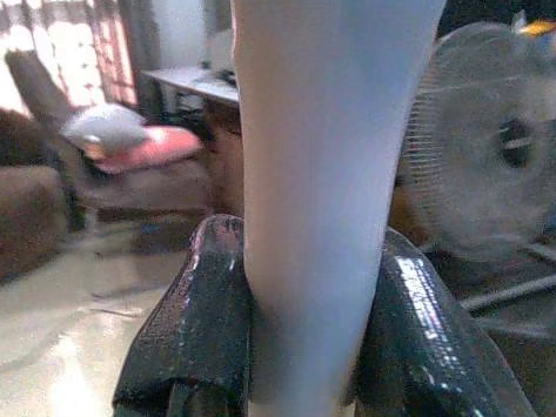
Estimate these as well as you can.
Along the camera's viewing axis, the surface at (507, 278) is 953 millimeters out.
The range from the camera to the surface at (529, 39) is 884 millimeters.
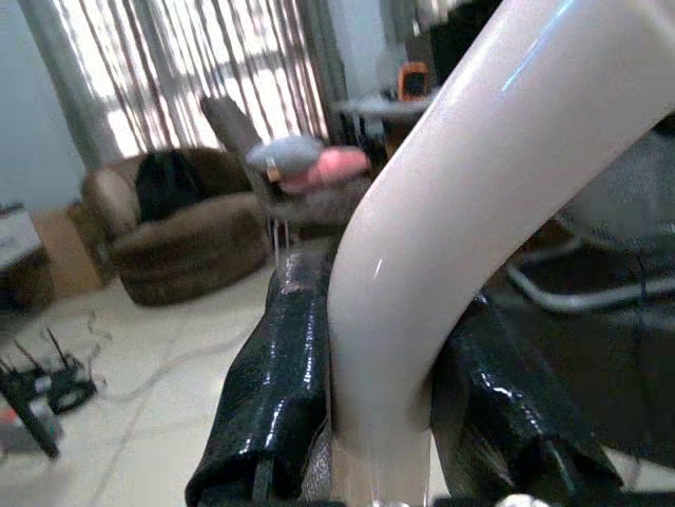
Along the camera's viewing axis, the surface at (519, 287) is 802 millimeters out.
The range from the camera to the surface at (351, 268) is 68 millimeters.
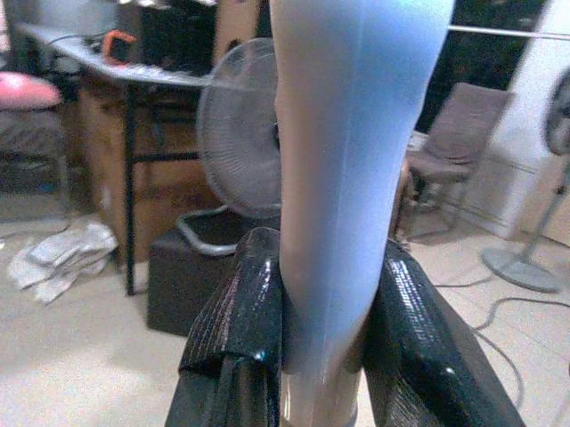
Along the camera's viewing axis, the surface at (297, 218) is 61 millimeters out.
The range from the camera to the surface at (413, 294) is 65 millimeters.
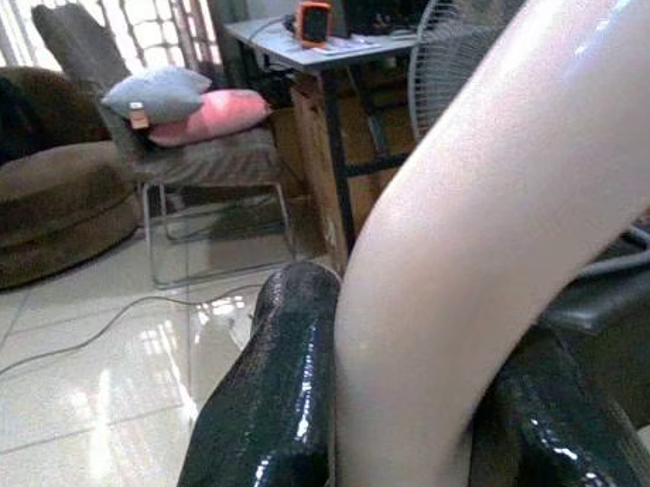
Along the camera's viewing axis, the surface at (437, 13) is 758 millimeters out.
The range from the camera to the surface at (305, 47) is 1113 millimeters.
